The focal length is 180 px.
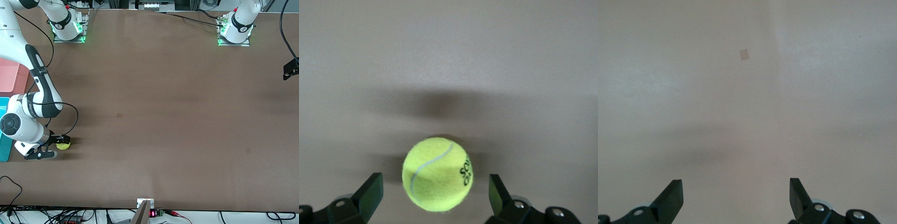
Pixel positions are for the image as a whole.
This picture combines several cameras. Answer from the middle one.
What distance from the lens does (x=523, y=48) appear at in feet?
0.646

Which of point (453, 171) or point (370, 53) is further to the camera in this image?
point (370, 53)

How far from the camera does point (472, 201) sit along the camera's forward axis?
217 mm

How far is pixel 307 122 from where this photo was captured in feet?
0.680

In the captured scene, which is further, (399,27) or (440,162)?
(399,27)

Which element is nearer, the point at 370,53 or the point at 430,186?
the point at 430,186

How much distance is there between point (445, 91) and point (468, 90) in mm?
26

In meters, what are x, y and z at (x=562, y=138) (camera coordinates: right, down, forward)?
(0.131, 0.030, 0.208)

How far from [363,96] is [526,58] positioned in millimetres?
187

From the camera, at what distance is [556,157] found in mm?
211

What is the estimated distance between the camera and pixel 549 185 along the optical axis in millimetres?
214

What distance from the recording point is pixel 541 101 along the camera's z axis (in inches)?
8.00

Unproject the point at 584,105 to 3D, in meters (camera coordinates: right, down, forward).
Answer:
(0.154, -0.009, 0.204)

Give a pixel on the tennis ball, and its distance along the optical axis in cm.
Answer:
[438, 173], 14.4 cm

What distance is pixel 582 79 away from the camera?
0.658 ft

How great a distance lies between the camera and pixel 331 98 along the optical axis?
20.4 cm

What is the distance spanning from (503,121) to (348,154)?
0.603 ft
